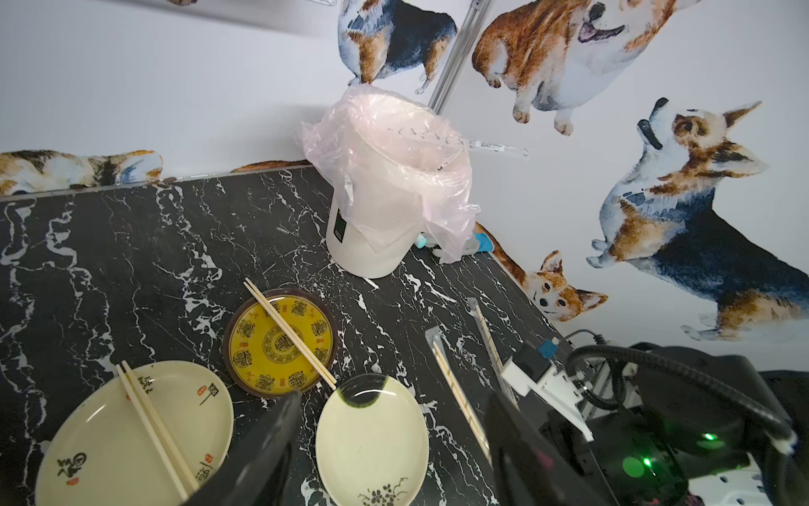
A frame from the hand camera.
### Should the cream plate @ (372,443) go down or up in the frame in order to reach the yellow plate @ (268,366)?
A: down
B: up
B

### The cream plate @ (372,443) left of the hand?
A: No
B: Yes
B

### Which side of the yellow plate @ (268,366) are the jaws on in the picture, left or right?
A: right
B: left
A

